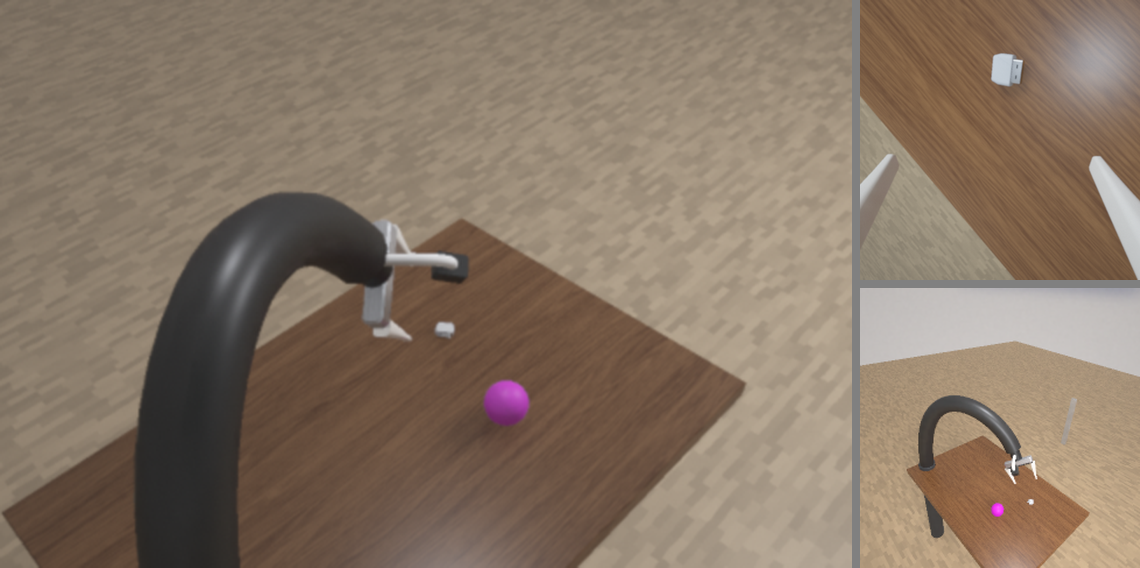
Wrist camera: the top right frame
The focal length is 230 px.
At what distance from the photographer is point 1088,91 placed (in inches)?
7.08

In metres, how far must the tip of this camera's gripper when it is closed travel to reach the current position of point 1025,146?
0.099

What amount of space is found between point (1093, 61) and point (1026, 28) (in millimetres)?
60

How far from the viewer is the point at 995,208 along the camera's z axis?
10.16 inches

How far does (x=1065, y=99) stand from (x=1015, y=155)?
7.2 cm

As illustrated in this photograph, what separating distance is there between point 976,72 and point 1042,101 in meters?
0.069

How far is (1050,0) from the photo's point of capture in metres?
0.173

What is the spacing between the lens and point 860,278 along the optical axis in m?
2.022

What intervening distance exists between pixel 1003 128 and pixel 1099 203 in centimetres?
11.0

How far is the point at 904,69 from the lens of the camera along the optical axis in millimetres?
257

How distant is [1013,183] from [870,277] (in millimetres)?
2289

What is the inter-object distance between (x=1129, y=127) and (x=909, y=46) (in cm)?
22.3

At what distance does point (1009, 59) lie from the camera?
190mm

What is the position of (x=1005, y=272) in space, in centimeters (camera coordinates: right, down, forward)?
(2.8, 67.7, 118.2)

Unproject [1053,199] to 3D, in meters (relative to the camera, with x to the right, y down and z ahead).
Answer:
(0.052, 0.057, 0.222)

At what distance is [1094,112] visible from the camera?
0.182 meters

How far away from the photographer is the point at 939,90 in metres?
0.244

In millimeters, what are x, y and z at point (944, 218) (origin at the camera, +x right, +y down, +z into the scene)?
(-305, 427, 1269)

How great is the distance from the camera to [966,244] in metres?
1.252
